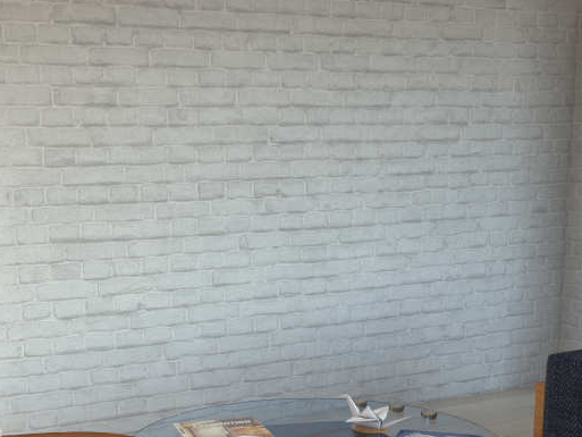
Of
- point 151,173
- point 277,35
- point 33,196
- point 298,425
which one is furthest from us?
point 277,35

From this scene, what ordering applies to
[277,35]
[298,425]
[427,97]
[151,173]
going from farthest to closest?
[427,97], [277,35], [151,173], [298,425]

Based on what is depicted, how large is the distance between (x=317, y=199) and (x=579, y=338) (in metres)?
1.71

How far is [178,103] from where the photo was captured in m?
4.10

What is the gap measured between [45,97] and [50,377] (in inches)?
42.6

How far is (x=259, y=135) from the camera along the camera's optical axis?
14.1ft

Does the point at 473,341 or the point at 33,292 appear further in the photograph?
the point at 473,341

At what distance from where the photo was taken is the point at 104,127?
394 centimetres

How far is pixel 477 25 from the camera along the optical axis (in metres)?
4.87

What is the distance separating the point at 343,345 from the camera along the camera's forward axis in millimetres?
4581

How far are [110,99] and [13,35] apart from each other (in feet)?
1.42

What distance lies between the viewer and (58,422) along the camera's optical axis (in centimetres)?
388

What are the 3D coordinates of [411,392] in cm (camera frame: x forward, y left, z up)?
(480, -59, -85)

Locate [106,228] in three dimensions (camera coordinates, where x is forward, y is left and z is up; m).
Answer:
(3.96, 0.74, -0.04)

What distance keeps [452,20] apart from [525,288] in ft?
4.52

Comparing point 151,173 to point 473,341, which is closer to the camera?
point 151,173

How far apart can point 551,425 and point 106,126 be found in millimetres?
2063

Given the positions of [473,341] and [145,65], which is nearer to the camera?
[145,65]

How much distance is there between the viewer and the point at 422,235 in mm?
4783

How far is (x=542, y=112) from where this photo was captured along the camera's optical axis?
5.12 meters

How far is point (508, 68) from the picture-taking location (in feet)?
16.4

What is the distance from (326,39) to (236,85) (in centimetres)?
48

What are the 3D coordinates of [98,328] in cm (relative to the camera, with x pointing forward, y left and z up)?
(396, 78, -44)
